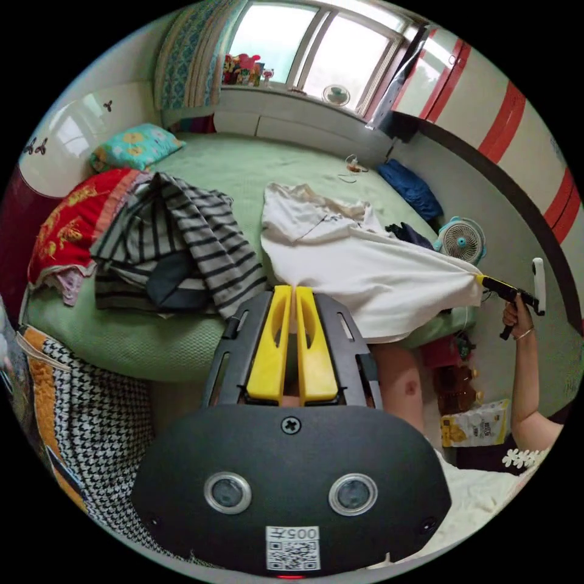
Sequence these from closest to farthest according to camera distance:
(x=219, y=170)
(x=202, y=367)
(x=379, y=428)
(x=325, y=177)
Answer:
(x=379, y=428) → (x=202, y=367) → (x=219, y=170) → (x=325, y=177)

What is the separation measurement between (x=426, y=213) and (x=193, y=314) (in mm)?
1601

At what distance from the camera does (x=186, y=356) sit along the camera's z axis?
304mm

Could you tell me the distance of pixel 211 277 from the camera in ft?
1.116

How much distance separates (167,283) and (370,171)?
72.67 inches

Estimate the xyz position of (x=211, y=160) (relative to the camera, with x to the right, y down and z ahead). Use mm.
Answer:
(-446, -720, 678)

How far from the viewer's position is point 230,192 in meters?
0.539

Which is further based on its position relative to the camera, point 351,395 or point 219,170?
point 219,170

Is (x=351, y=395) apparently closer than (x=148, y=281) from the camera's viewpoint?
Yes

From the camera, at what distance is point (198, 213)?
0.340 meters

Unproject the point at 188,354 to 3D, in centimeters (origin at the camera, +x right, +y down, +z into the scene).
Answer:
(-22.3, 12.3, 30.7)

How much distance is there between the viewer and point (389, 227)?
2.167 ft

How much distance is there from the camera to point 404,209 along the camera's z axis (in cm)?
98.4

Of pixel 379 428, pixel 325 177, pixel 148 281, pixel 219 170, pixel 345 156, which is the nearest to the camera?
pixel 379 428

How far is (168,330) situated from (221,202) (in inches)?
14.40

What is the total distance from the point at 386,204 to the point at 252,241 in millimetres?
942

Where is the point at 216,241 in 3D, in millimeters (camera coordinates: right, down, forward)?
(-182, -125, 361)

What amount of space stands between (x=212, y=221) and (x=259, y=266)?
0.563 ft

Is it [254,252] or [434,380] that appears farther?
[434,380]

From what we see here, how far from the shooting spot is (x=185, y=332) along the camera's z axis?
0.314m

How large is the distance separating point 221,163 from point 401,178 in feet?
4.821

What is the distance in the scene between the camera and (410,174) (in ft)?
3.592

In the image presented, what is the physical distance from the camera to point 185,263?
318 mm
